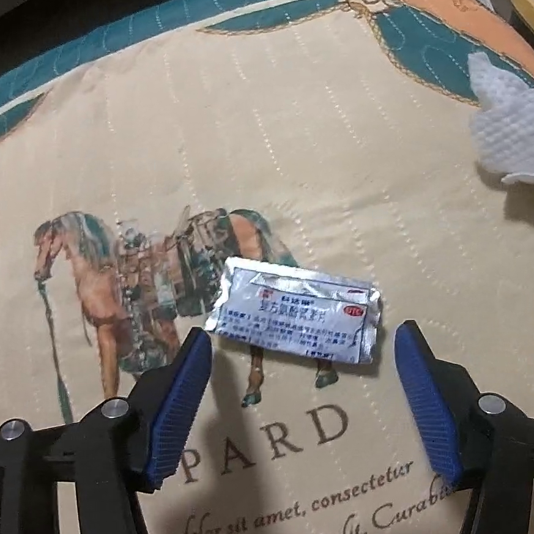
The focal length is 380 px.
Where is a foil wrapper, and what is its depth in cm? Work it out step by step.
Location: (268, 305)
Endpoints: (218, 295), (376, 327)
Span in the image = √((376 − 218)² + (327 − 295)²) = 161 px
Actual span ≈ 5.4 cm
Distance from the camera = focal length × actual span / span in the image = 380 × 5.4 / 161 = 12.7 cm
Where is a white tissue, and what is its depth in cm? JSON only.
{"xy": [526, 137], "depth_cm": 12.9}
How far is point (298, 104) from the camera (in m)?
0.171
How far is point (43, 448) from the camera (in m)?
0.063
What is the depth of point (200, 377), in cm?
10.5
